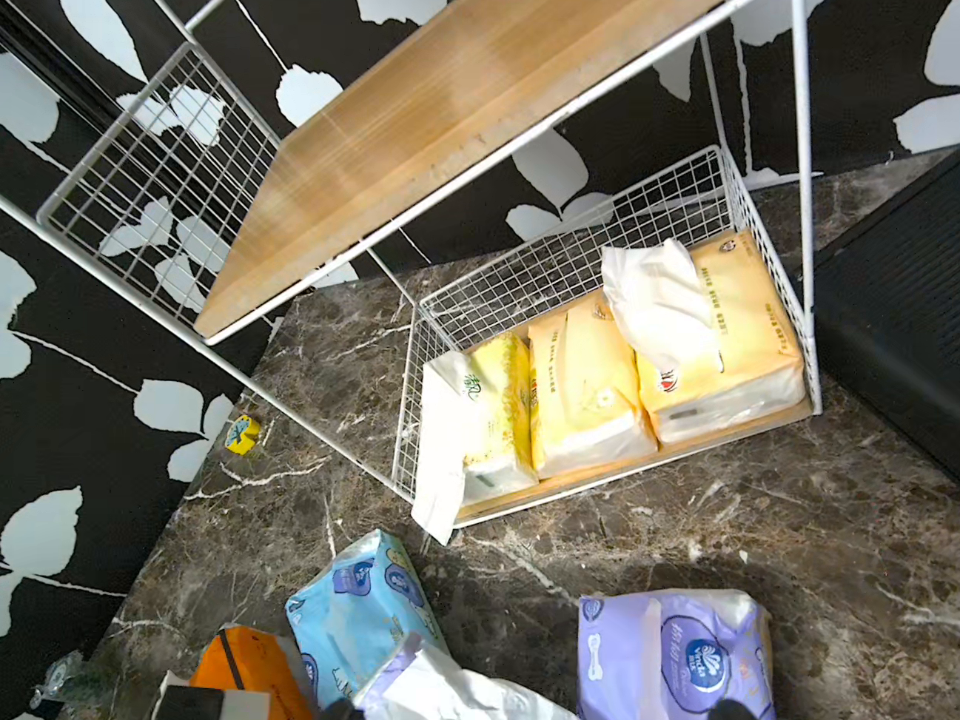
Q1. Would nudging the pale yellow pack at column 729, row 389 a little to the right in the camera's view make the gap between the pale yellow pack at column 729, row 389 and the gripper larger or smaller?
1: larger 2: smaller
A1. 1

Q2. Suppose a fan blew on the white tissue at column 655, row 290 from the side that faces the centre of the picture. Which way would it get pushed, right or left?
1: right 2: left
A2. 1

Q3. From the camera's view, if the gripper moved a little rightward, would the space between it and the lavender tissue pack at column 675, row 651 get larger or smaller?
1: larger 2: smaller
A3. 2

